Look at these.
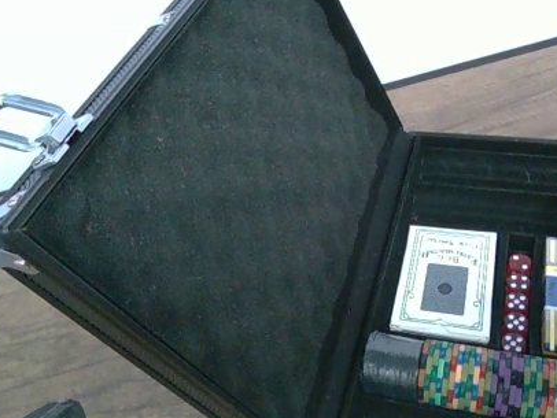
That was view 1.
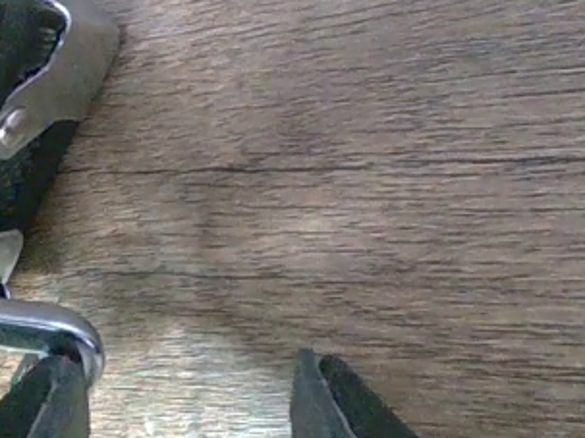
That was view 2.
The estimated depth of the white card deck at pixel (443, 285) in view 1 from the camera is 36.0 centimeters.
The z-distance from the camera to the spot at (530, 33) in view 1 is 57.6 centimeters.
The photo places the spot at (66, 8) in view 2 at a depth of 9.3 centimeters.
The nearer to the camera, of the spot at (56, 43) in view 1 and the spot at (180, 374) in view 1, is the spot at (180, 374) in view 1.
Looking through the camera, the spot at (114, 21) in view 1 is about 49.5 centimeters away.
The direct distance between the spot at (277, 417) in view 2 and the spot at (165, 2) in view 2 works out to 6.0 centimeters.
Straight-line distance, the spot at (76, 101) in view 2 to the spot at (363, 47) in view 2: 4.1 centimeters.
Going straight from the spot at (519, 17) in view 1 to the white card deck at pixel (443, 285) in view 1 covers 35.7 centimeters.
